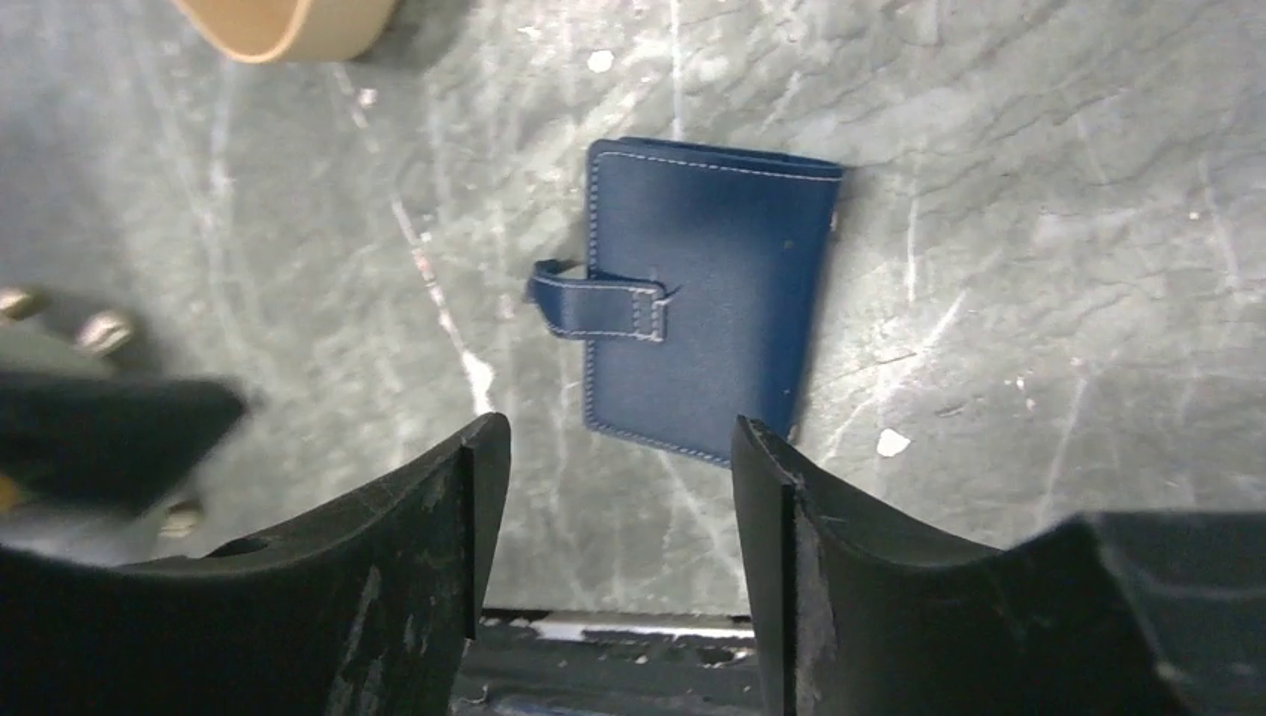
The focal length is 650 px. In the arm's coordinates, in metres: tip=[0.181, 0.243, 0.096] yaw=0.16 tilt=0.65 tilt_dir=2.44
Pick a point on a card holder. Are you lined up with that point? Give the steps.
Card holder: at (687, 306)
Spot straight below the gripper: (727, 337)
Error right in the image: about -0.013 m
Error up in the image: about 0.009 m
Image right, in the arm's axes = (cos(yaw), sin(yaw)) = (cos(0.16), sin(0.16)) = (0.987, 0.159)
Image up, in the arm's axes = (-sin(yaw), cos(yaw)) = (-0.159, 0.987)
Move = error right * image right + error up * image up = -0.013 * (0.987, 0.159) + 0.009 * (-0.159, 0.987) = (-0.014, 0.007) m
Target = tip + move = (0.181, 0.243) + (-0.014, 0.007) = (0.167, 0.250) m
Distance to move = sqrt((-0.014)^2 + 0.007^2) = 0.016 m
Lined up (within 0.02 m)? 0.016 < 0.02, so yes
